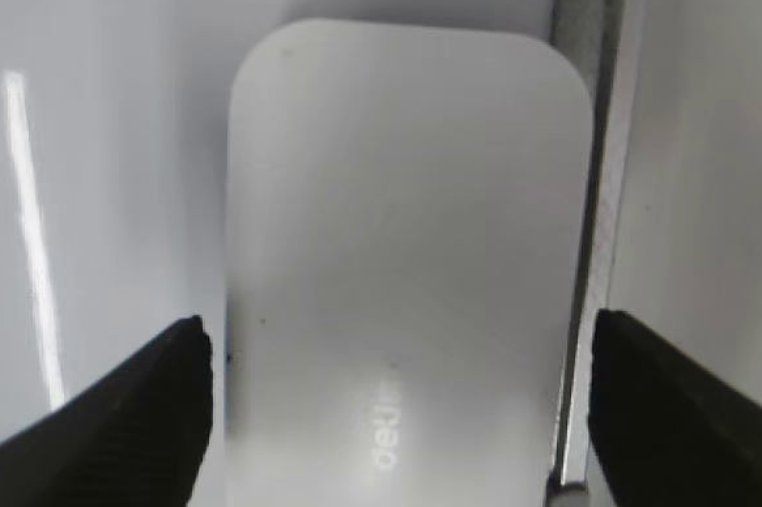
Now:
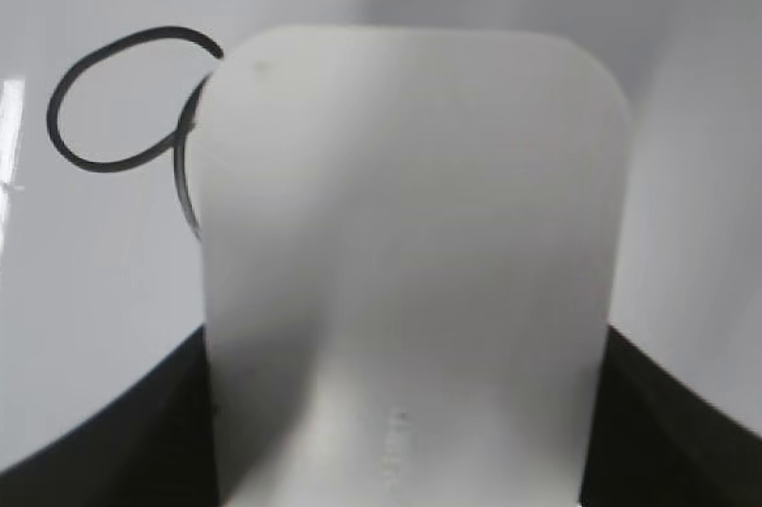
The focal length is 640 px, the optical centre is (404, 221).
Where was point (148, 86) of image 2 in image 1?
out of view
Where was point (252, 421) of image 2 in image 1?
moved
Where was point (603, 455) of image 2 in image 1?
on the gripper
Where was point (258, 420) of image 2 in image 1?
moved
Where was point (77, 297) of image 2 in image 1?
out of view
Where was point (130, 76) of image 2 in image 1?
out of view
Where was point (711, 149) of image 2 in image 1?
out of view
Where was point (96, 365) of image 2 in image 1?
out of view
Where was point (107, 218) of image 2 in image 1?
out of view
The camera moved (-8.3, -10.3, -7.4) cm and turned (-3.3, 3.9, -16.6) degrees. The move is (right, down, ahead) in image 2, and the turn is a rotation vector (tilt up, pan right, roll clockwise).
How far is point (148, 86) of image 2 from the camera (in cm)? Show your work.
Match in image 1: out of view, so can't triangulate
Depth by eye ≈ 19.2 cm
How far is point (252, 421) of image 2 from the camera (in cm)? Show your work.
Match in image 1: it moved, so can't triangulate
Depth by eye ≈ 10.7 cm
